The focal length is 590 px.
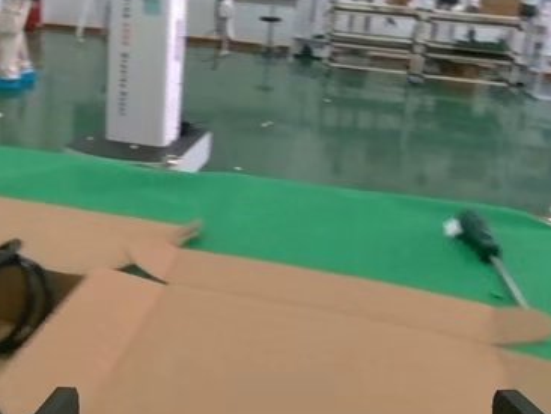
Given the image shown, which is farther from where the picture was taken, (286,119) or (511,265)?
(286,119)

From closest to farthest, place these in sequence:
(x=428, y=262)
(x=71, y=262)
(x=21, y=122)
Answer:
(x=71, y=262) → (x=428, y=262) → (x=21, y=122)

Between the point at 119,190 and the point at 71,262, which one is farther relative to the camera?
the point at 119,190

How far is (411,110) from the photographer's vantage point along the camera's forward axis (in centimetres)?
496.9

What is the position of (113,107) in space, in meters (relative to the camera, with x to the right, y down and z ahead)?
(-0.713, -0.437, 2.536)

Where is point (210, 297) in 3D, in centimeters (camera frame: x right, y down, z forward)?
(-4.7, 6.3, 42.1)

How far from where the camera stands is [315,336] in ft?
1.320

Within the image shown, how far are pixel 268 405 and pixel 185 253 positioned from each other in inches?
6.48

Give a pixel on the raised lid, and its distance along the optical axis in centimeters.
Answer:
[328,383], 36.4 centimeters

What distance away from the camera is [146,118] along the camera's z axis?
254.6 centimetres

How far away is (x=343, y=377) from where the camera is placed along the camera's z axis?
370 millimetres

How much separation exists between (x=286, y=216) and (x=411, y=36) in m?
5.795

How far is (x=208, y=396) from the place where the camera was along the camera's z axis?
0.336m

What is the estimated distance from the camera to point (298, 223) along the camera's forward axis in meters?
0.690

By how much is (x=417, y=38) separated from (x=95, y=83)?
10.608ft

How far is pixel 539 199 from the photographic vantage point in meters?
3.343

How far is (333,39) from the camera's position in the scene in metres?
6.114

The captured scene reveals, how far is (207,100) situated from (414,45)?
8.243 feet
